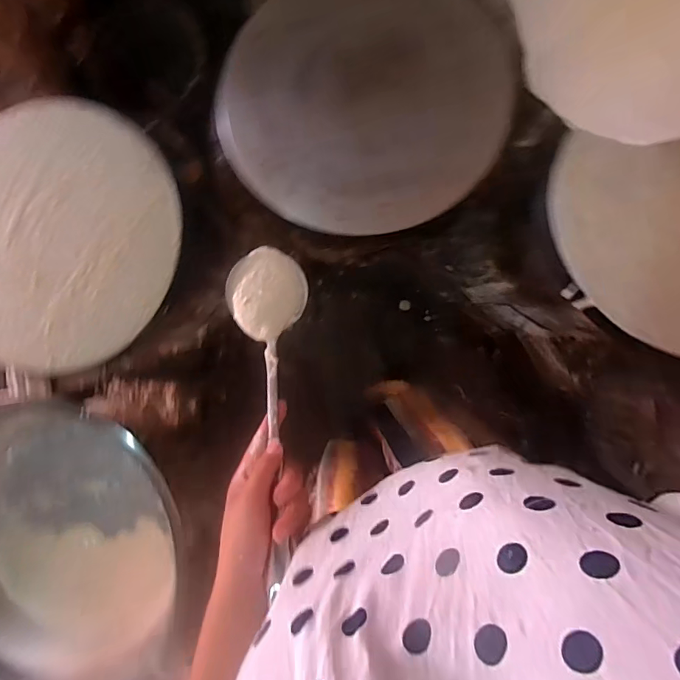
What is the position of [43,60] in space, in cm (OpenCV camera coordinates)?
(-65.7, -62.1, 85.5)

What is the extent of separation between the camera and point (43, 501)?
0.904 m

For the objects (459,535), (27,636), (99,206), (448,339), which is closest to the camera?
(459,535)

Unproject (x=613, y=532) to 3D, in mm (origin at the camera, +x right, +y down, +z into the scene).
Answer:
(140, 98, 276)

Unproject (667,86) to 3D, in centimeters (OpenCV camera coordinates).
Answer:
(31.2, -25.2, 46.3)

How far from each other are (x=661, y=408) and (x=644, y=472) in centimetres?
12.0

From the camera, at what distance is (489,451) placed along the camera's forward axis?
15.85 inches

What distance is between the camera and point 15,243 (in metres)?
0.566

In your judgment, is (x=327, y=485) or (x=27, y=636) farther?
(x=27, y=636)

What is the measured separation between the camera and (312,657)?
0.271 meters

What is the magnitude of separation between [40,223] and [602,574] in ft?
2.235

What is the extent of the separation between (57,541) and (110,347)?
0.588 meters

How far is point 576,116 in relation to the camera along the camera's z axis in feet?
1.738

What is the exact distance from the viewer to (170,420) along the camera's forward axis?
1.040m

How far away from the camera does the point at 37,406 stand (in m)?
0.838

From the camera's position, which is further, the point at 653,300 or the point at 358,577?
the point at 653,300

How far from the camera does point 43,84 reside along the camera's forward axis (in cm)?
87.3

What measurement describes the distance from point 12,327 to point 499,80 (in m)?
0.729

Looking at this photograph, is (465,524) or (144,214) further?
(144,214)

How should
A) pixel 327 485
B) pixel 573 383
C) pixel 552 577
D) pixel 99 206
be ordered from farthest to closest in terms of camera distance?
pixel 573 383 → pixel 327 485 → pixel 99 206 → pixel 552 577

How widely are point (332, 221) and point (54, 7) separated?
0.860 m

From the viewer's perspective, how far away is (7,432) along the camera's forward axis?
83.8 centimetres

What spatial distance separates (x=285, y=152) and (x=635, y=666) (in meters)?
0.560
